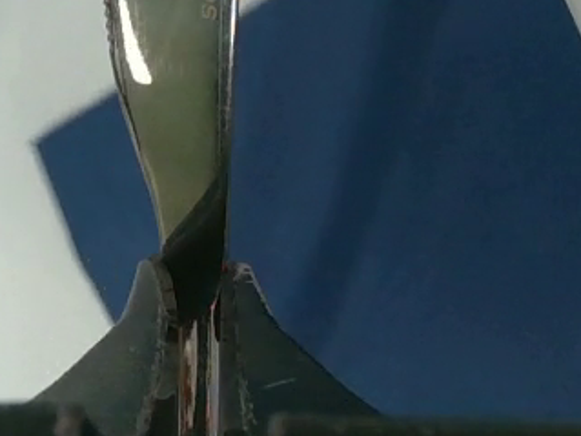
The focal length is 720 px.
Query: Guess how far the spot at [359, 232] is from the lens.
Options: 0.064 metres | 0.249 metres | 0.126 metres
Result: 0.249 metres
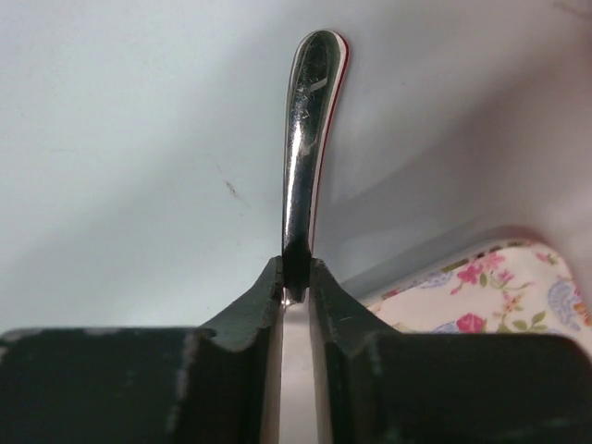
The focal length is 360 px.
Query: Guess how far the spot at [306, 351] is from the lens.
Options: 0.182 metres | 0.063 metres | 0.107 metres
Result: 0.182 metres
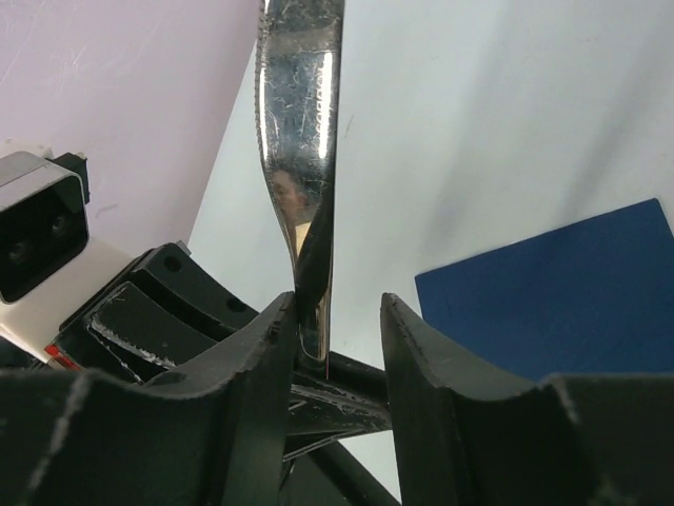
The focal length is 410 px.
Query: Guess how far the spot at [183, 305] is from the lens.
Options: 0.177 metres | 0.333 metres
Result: 0.177 metres
